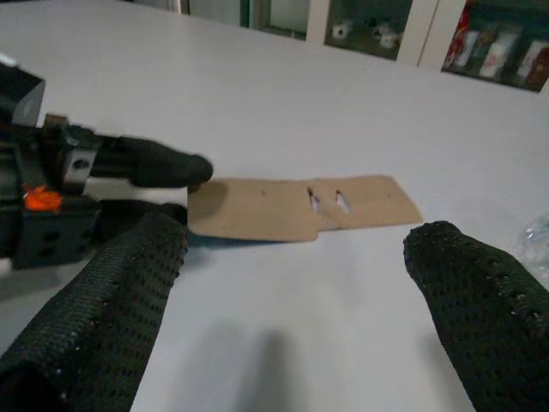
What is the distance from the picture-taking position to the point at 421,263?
0.093 metres

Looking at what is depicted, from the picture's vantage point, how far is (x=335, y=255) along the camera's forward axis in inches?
7.96

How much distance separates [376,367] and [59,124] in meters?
0.190

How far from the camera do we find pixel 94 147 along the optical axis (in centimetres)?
14.9

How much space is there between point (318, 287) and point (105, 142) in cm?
13.1

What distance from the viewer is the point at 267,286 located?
0.594 feet

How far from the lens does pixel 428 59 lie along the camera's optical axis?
2.906 ft

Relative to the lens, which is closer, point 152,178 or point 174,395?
point 174,395

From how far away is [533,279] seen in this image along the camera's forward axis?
0.223ft

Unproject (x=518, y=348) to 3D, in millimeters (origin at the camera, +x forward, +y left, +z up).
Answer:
(61, -44, -26)

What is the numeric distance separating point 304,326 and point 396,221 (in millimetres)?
104

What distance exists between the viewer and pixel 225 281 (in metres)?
0.182

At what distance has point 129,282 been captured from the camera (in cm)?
6.9

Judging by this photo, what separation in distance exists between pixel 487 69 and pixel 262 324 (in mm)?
956

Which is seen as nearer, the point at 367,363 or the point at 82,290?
the point at 82,290

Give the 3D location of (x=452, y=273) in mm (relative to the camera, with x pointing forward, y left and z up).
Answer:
(80, -42, -16)

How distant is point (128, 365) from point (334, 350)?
0.108 metres

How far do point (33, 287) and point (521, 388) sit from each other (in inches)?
7.42

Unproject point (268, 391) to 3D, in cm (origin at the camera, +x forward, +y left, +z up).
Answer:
(13.9, 0.2, -7.6)

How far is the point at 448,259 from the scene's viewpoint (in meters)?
0.082

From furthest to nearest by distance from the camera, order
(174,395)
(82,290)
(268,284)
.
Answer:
(268,284) → (174,395) → (82,290)

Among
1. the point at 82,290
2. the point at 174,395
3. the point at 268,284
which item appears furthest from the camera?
the point at 268,284

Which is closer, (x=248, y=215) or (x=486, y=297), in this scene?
(x=486, y=297)
